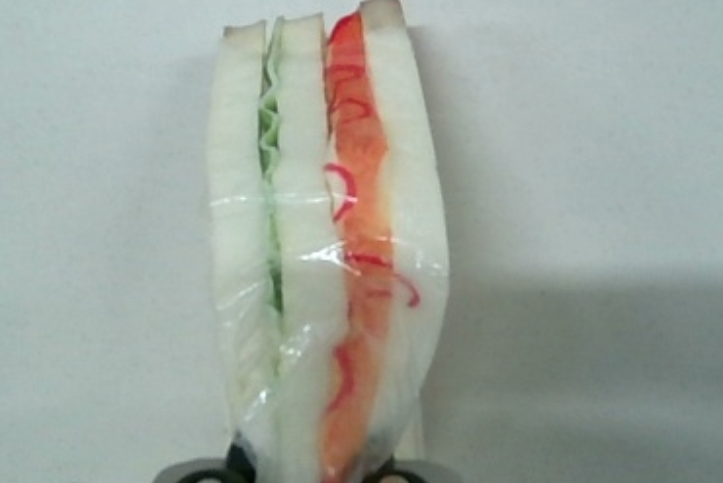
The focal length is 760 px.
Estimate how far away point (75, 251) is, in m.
0.232
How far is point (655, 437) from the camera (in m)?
0.217
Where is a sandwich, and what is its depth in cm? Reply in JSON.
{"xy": [329, 272], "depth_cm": 14.1}
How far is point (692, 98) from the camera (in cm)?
21.4
